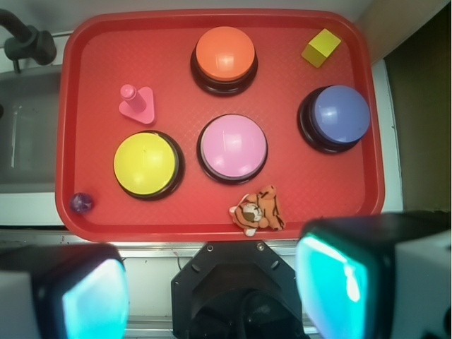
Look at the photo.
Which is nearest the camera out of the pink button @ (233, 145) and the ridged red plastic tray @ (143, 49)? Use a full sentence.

Of the two, the pink button @ (233, 145) and the ridged red plastic tray @ (143, 49), the one nearest the camera is the pink button.

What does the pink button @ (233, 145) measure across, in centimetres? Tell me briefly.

The pink button @ (233, 145) measures 7.5 cm across.

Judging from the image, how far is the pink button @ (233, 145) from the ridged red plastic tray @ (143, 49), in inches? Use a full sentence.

distance from the pink button @ (233, 145) to the ridged red plastic tray @ (143, 49) is roughly 7.3 in

